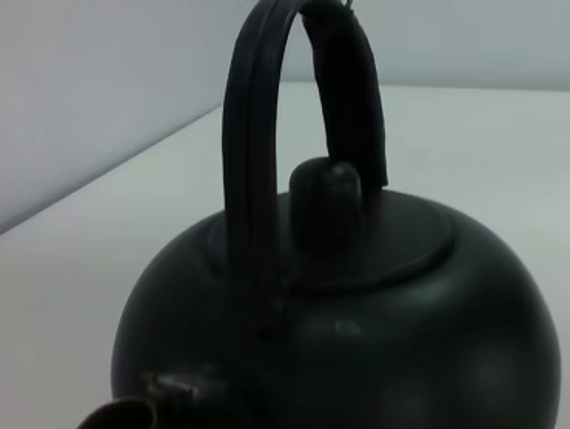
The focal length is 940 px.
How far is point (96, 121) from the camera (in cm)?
61.7
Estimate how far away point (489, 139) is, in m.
0.629
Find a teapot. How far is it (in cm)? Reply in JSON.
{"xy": [344, 425], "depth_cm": 23.0}
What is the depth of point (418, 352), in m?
0.239
